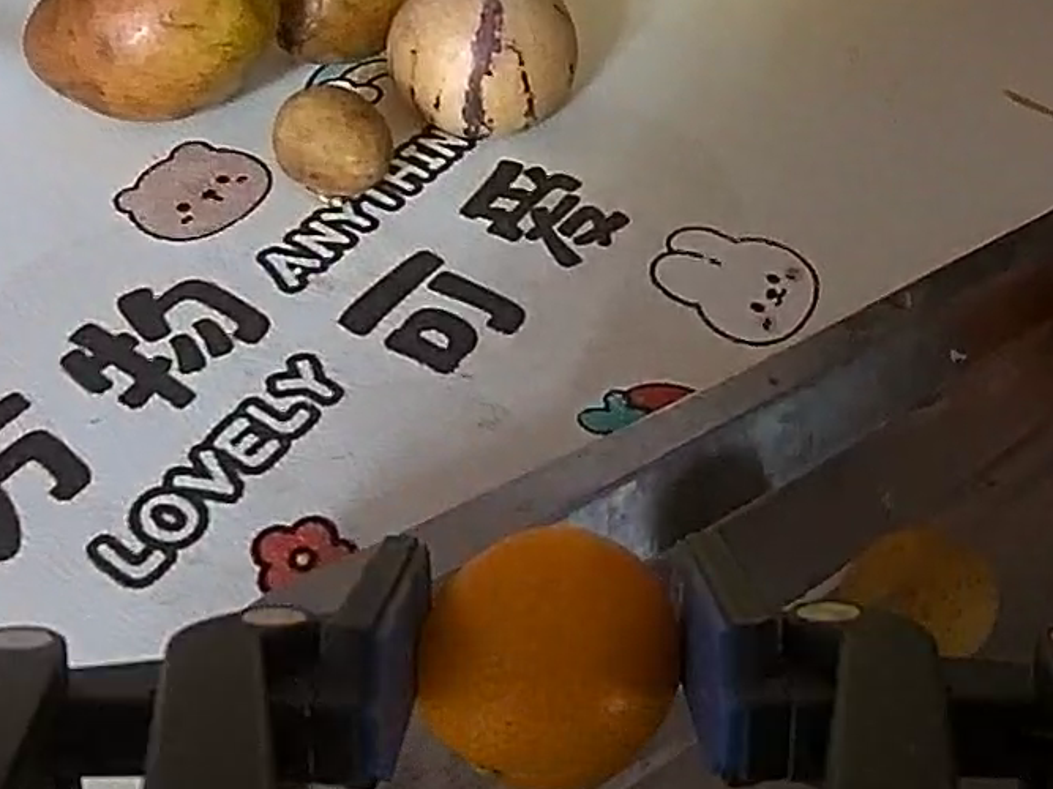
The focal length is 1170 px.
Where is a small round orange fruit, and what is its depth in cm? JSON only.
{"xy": [551, 638], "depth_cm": 13.1}
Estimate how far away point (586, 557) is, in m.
0.140
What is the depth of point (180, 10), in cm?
26.4
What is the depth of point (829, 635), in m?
0.101
